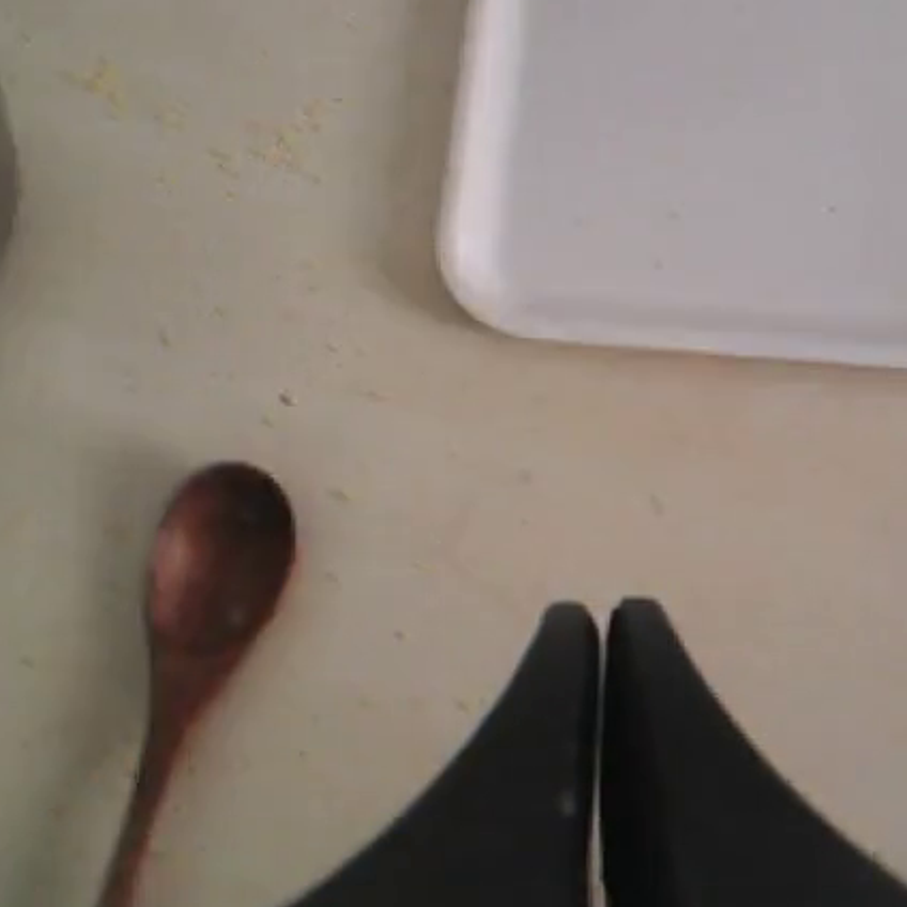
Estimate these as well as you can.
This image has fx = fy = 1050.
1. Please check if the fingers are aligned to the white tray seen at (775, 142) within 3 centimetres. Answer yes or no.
No.
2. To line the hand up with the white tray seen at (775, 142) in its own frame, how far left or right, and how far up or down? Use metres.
To line the gripper up with the white tray seen at (775, 142) in its own frame, it should move 0.059 metres right and 0.028 metres up.
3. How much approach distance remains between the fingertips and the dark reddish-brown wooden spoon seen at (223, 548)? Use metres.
Roughly 0.159 metres.
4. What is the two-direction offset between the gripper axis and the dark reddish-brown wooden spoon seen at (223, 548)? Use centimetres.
The gripper should go 10.5 centimetres left and 6.9 centimetres down.
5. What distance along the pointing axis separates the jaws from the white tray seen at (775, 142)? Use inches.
10.5 inches more.
